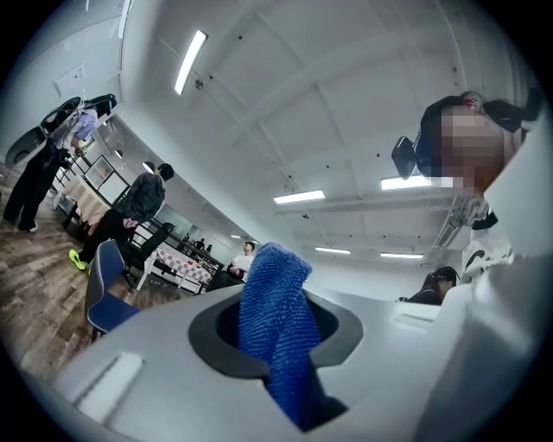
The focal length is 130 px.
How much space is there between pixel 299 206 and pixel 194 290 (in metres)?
3.60

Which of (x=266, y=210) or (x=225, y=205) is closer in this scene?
(x=225, y=205)

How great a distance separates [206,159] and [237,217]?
1.74m

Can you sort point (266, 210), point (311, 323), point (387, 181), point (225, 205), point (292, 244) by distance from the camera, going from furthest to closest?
1. point (292, 244)
2. point (266, 210)
3. point (225, 205)
4. point (387, 181)
5. point (311, 323)

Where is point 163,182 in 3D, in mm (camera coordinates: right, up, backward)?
(-1325, 433, -1288)

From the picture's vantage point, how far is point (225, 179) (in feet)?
10.95

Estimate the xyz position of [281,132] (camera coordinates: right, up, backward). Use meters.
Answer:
(0.178, 1.806, -2.457)

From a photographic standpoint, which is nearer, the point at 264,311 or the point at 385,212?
the point at 264,311

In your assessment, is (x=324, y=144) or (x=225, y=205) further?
(x=225, y=205)

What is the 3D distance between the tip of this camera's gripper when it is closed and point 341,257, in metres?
5.69

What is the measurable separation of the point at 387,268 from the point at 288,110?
560.7cm

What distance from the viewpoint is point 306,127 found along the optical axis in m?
2.16

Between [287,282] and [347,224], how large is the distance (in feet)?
13.47

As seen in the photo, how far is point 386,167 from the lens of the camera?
1.96m

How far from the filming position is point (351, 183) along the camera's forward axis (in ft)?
8.60

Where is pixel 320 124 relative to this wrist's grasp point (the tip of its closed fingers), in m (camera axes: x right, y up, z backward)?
(0.858, 1.767, -1.905)

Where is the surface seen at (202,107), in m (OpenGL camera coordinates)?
(-1.761, 2.788, -2.453)

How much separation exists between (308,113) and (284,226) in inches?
148.52

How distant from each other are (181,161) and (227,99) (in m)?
1.72

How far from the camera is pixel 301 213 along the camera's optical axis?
161.69 inches

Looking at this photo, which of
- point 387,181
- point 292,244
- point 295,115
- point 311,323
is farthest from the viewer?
point 292,244

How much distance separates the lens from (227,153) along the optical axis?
3370 mm

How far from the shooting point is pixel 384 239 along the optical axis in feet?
10.62

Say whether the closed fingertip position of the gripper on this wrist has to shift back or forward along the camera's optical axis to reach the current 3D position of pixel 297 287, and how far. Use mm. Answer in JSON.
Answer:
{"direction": "back", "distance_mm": 26}

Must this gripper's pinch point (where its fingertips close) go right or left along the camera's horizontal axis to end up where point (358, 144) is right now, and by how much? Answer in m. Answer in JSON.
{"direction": "right", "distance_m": 1.547}

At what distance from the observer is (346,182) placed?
8.768 ft

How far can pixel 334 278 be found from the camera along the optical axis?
4.46m
